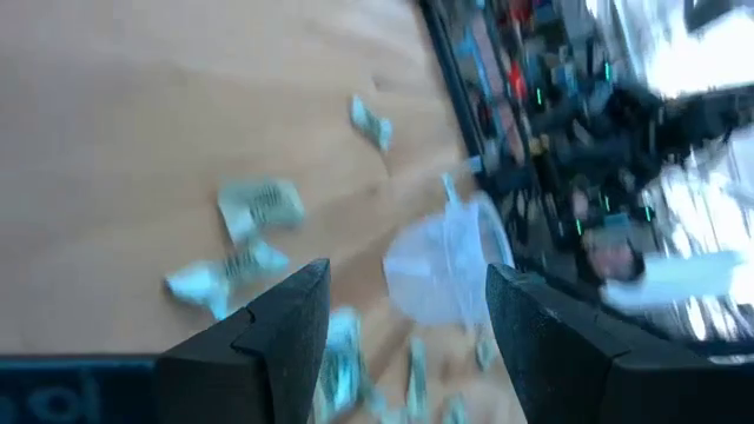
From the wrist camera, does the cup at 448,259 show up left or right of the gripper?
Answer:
Right, as far as I can tell.
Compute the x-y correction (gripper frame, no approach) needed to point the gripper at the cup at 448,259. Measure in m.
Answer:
The gripper should go 0.041 metres right and 0.074 metres down.
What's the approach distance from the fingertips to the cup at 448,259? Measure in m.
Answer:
0.164 metres from the fingertips.
